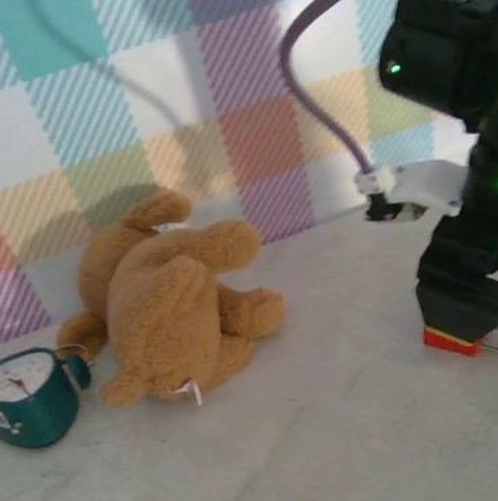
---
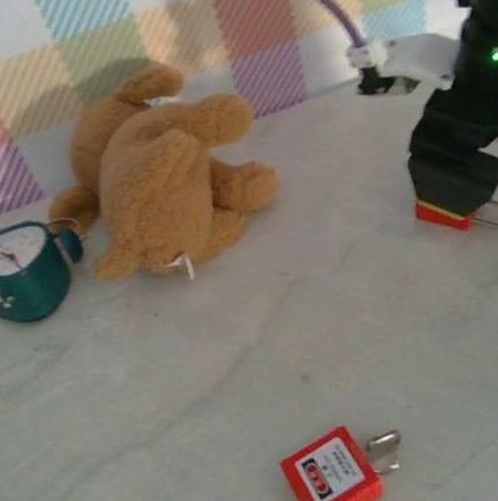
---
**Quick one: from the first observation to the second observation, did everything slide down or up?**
up

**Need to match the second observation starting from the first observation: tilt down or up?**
down

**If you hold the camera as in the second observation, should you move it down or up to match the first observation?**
up

